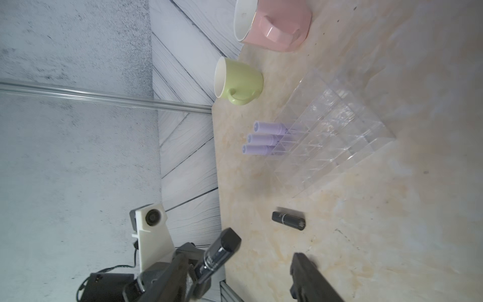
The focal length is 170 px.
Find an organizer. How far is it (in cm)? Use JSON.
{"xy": [336, 132], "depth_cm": 23.9}
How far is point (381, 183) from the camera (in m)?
0.195
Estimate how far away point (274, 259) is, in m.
0.373
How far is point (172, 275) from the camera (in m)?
0.075
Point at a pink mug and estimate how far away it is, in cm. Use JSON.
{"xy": [272, 23], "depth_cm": 23.7}
